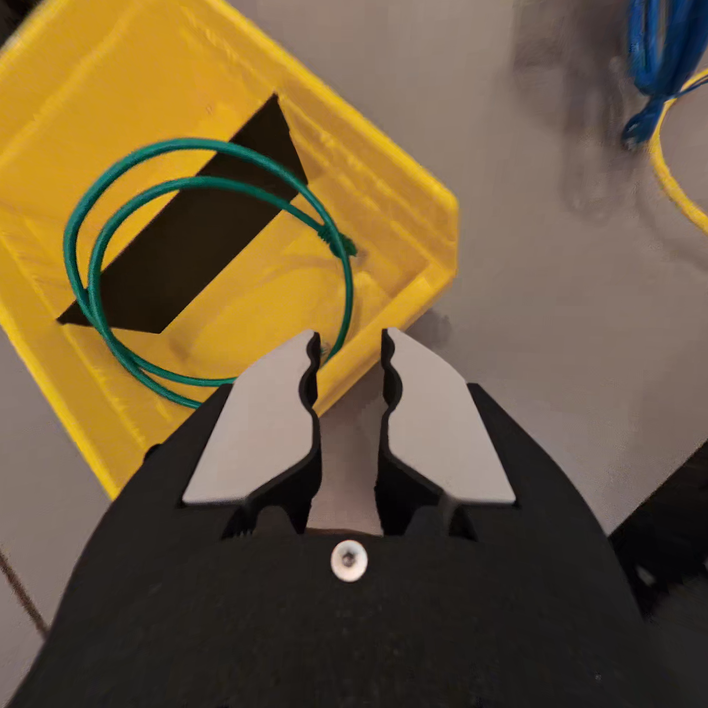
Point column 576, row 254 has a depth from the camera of 210 millimetres.
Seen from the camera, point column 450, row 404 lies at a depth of 86 millimetres.
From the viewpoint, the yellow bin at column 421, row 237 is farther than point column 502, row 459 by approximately 95 millimetres.
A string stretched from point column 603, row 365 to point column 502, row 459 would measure 187 millimetres.
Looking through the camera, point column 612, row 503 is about 192 millimetres away.
